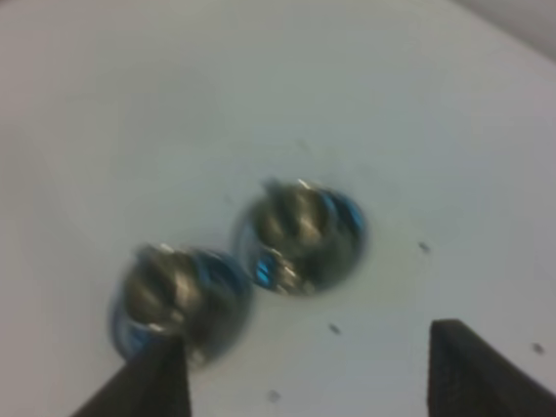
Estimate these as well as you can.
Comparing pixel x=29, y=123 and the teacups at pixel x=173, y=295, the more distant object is pixel x=29, y=123.
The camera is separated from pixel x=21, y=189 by 499 mm.
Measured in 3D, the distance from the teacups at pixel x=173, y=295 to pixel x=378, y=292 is 139 mm.
